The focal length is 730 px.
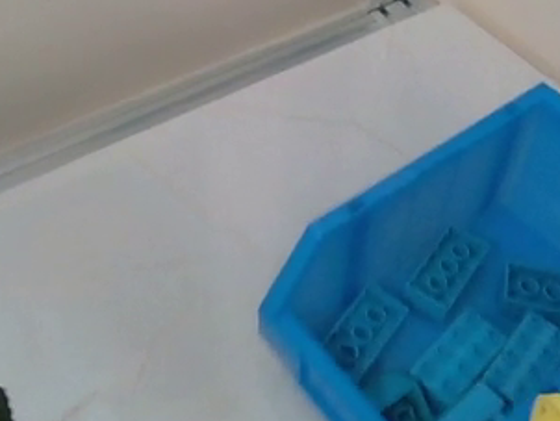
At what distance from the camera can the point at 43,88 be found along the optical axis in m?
0.626

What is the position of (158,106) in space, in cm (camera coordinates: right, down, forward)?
(-10.9, -9.3, 64.6)

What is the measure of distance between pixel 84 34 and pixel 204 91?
0.117 m

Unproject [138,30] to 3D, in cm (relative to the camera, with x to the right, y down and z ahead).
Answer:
(-12.7, -16.1, 64.1)

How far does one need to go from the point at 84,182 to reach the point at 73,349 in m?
0.143

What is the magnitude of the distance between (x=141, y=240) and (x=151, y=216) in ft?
0.074

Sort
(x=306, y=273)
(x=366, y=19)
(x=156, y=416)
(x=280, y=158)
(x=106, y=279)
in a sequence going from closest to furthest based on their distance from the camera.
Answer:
(x=306, y=273) → (x=156, y=416) → (x=106, y=279) → (x=280, y=158) → (x=366, y=19)

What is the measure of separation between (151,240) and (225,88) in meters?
0.181

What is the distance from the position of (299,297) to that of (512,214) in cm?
20.3

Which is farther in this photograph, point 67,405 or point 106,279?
point 106,279

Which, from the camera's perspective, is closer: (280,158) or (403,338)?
(403,338)

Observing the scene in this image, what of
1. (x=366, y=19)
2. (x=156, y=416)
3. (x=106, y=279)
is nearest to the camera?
(x=156, y=416)

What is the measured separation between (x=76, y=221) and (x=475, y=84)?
36.4 cm

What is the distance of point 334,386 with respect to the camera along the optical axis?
16.29 inches

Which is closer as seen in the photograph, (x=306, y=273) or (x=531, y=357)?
(x=306, y=273)

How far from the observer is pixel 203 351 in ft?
1.590

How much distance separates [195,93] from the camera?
2.146 ft

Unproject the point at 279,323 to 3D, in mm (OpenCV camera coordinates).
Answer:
(-1, 66, 438)

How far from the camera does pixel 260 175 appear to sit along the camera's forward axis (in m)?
0.579

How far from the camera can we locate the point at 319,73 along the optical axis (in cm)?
65.4

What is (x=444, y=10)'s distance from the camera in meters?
0.716

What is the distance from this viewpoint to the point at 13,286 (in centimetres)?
51.0

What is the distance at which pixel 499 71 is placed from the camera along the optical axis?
0.660 m
